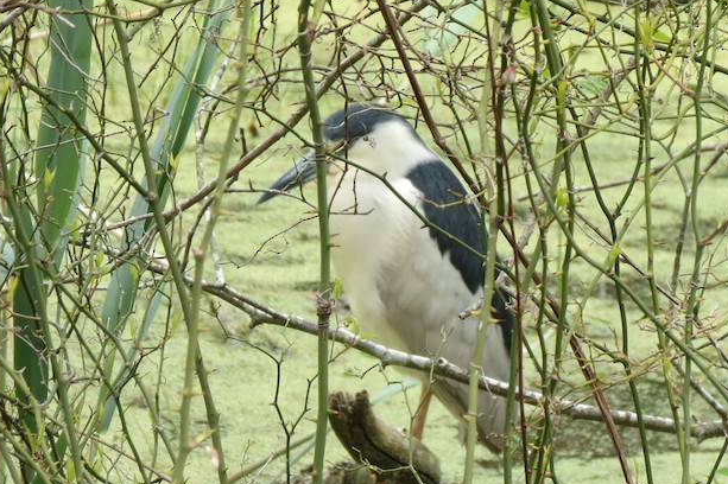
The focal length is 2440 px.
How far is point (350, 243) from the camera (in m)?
3.163
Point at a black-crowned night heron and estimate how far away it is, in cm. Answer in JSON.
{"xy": [412, 256], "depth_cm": 314.9}
